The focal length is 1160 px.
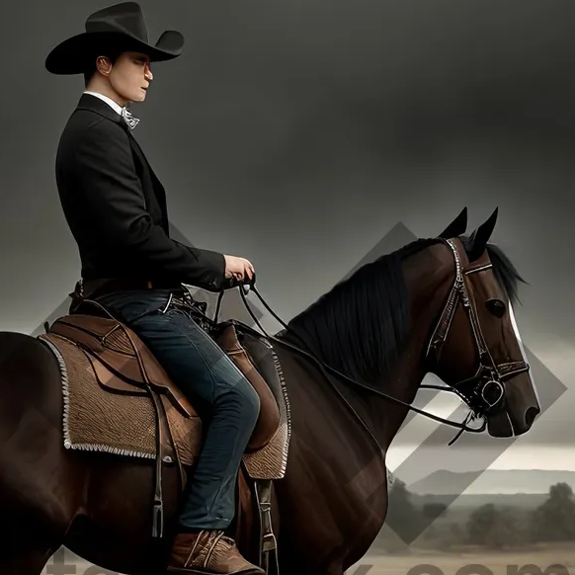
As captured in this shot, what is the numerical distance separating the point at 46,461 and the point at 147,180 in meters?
1.43

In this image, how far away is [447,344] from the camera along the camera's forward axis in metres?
6.12

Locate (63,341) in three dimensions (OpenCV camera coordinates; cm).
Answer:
(-101, 24, 525)

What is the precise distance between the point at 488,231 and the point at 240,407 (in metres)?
1.75

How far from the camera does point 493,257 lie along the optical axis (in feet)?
20.2

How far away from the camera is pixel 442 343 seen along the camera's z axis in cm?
611

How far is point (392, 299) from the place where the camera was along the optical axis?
19.9ft

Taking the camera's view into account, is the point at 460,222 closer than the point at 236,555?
No

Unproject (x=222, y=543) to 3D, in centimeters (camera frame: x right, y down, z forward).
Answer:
(-29, 115, 513)

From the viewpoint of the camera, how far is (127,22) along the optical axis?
5.63 meters

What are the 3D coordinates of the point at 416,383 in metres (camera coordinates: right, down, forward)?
(0.69, 0.51, 6.18)

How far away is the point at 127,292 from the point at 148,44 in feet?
3.85

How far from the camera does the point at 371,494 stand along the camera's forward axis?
576 cm

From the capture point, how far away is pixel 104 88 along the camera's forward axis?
5619mm

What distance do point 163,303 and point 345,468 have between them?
1.23m

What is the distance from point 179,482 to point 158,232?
3.74ft

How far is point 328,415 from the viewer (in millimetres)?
5830

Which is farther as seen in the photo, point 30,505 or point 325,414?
point 325,414

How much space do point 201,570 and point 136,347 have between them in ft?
3.44

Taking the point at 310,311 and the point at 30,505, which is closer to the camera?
the point at 30,505

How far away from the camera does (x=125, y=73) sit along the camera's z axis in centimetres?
563
